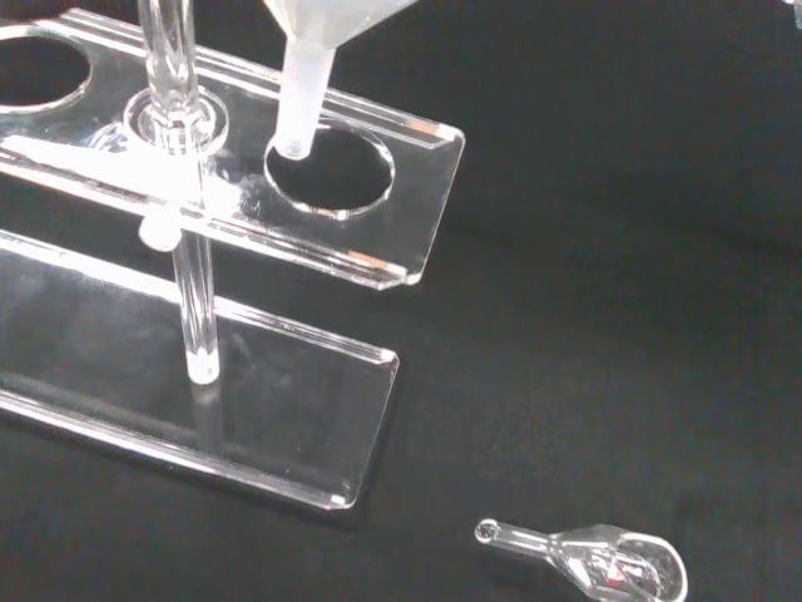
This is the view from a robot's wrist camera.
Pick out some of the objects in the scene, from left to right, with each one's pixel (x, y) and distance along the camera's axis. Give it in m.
clear glass tube: [167, 24], 0.241 m
clear acrylic rack: [193, 379], 0.414 m

